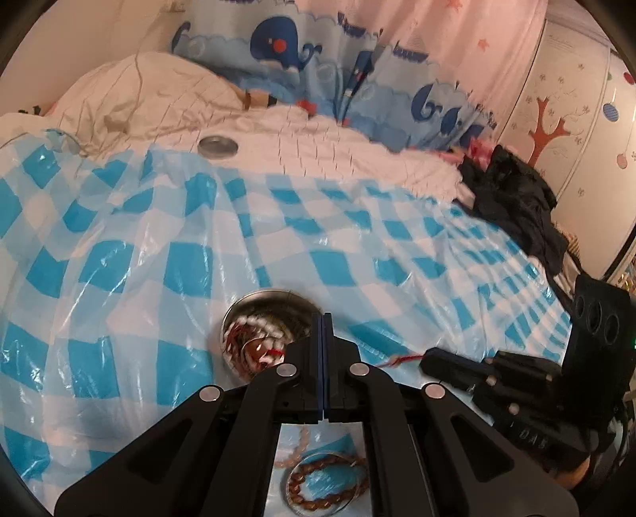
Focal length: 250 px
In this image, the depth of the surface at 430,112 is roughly 91 cm.
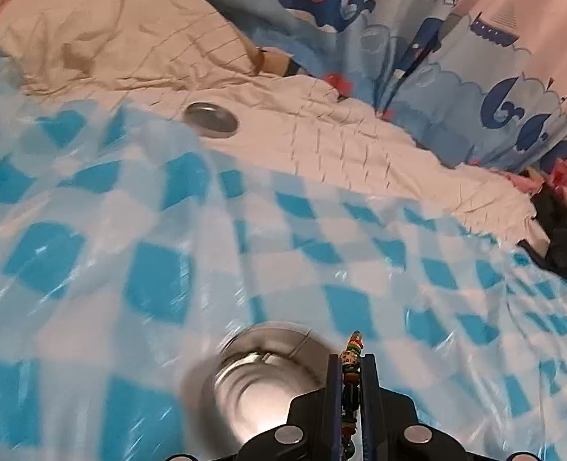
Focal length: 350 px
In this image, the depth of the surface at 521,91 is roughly 91 cm.
